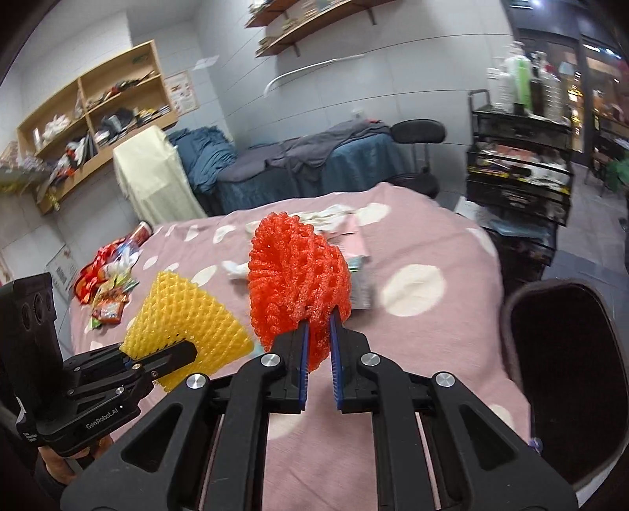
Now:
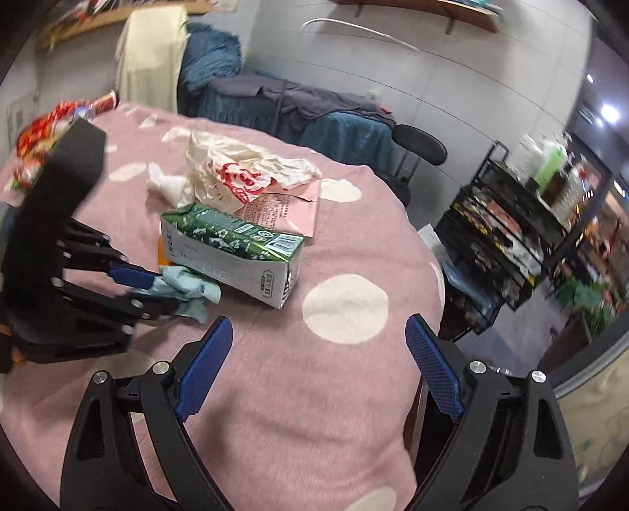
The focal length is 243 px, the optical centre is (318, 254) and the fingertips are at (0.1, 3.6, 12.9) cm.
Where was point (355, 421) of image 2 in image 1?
[450, 360]
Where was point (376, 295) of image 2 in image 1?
[429, 272]
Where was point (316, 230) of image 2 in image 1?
[368, 250]
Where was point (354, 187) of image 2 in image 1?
[382, 205]
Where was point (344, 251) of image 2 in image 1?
[395, 254]
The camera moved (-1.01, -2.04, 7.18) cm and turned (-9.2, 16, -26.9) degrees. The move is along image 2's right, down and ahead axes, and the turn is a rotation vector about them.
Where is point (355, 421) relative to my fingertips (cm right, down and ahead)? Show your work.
In image 1: (450, 360)
Lens distortion: large, but it mostly cancels out here
Without the rotation = (450, 360) rotated by (9.2, -16, 26.9) degrees = (325, 338)
Parallax in y = 338 - 421 = -83 px
Pixels from centre = 338 - 254 = 84 px
Depth = (focal length * move down - pixels from centre * move ahead) / parallax = (243 * (-2.04) - 84 * 7.18) / (-83) = (-495.72 - 603.12) / (-83) = -1098.84 / (-83) = 13.2 cm
Right of the camera ~ 2.5 cm
Down from the camera ~ 11.2 cm
Offset = (right, down, depth) - fingertips = (2.5, 11.2, 13.2) - (0.1, 3.6, 12.9) = (2.4, 7.6, 0.3) cm
Would closing now pinch that exact spot? no
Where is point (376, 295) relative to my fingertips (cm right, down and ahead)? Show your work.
In image 1: (429, 272)
Lens distortion: too large to triangulate
Estimated depth ~ 20.8 cm
Right of the camera ~ 5.1 cm
Down from the camera ~ 3.7 cm
Offset = (right, down, depth) - fingertips = (5.1, 3.7, 20.8) - (0.1, 3.6, 12.9) = (5.0, 0.1, 7.9) cm
Would closing now pinch that exact spot? no
